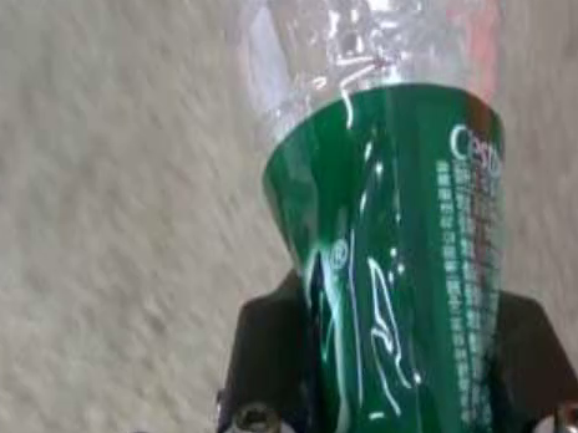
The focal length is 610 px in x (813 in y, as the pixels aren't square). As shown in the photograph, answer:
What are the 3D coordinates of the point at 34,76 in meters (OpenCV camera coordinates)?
(-0.108, -0.044, 0.271)

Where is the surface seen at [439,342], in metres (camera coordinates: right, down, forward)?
(0.025, 0.016, 0.097)

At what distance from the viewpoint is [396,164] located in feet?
0.330

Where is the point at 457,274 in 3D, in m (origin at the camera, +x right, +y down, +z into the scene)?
(0.028, 0.007, 0.100)

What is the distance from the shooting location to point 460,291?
0.100 meters

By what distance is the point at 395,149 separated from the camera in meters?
0.101

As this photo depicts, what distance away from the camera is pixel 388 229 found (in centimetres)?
10.1

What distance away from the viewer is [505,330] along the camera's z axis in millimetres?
110

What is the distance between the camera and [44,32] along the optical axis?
0.270 m

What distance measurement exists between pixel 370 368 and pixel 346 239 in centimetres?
1.7

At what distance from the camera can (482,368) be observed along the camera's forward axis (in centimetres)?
10.0

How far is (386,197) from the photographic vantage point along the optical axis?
0.331 ft

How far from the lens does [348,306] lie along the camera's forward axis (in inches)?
3.99
